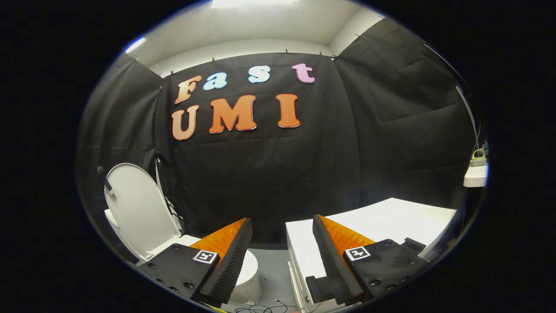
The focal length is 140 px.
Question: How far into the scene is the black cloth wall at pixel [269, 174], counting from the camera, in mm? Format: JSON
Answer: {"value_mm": 1146}

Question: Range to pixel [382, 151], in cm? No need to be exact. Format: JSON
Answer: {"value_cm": 89}

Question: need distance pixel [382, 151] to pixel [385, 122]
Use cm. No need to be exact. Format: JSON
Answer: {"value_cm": 26}

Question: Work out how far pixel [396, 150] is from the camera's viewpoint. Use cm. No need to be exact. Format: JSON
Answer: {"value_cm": 78}

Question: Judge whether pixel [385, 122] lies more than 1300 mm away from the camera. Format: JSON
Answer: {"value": false}

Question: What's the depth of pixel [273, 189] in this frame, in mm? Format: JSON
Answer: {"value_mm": 1161}

